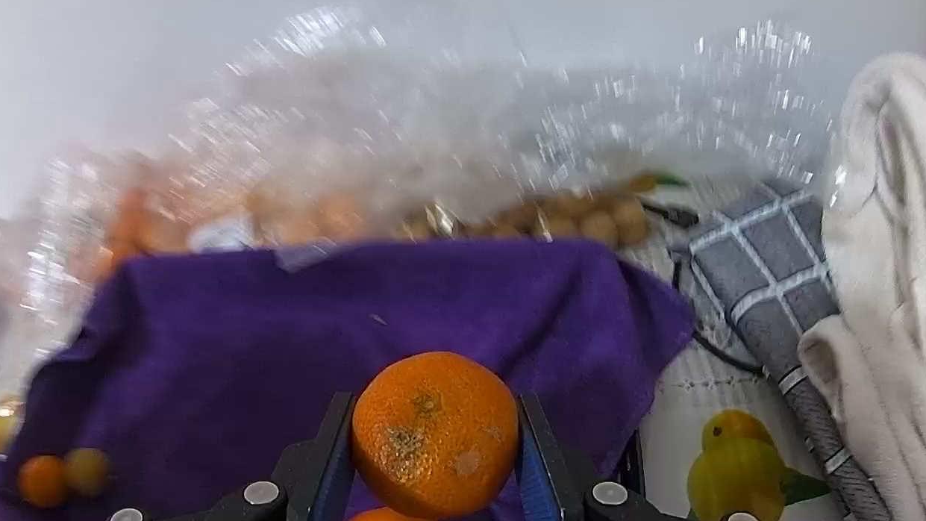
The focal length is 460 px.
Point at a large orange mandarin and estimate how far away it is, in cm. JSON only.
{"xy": [434, 435], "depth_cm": 9.4}
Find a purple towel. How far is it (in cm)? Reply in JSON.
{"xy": [352, 319], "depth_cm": 25.0}
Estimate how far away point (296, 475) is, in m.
0.082
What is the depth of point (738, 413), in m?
0.179
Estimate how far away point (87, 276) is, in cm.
28.2
